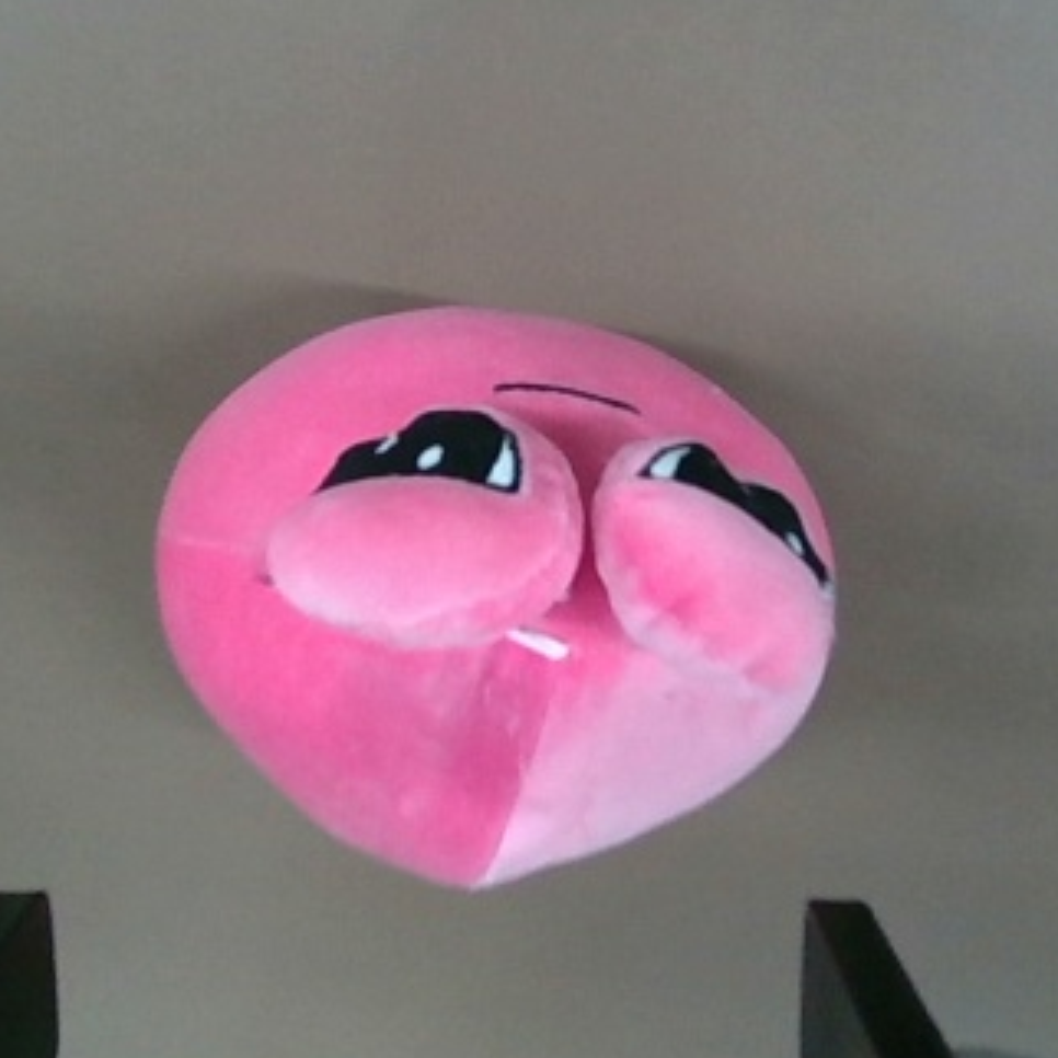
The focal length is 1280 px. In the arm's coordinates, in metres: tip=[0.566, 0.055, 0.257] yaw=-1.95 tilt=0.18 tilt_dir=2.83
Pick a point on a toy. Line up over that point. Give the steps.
Toy: at (494, 576)
Where the gripper would land: (475, 422)
Offset right in the image ≈ 0.006 m
Offset up in the image ≈ 0.020 m (measured in the arm's xy plane; from this camera angle, the point appears below the landing spot)
Image right, in the arm's axes = (cos(yaw), sin(yaw)) = (cos(-1.95), sin(-1.95)) = (-0.370, -0.929)
Image up, in the arm's axes = (-sin(yaw), cos(yaw)) = (0.929, -0.370)
Move = offset right · image right + offset up · image up = 0.006 · (-0.370, -0.929) + 0.020 · (0.929, -0.370) = (0.016, -0.013) m
Target = tip + move = (0.566, 0.055) + (0.016, -0.013) = (0.582, 0.042) m
Distance to move = √(0.016² + (-0.013)²) = 0.021 m
Lined up before moving (within 0.02 m)? 0.021 ≥ 0.02, so no
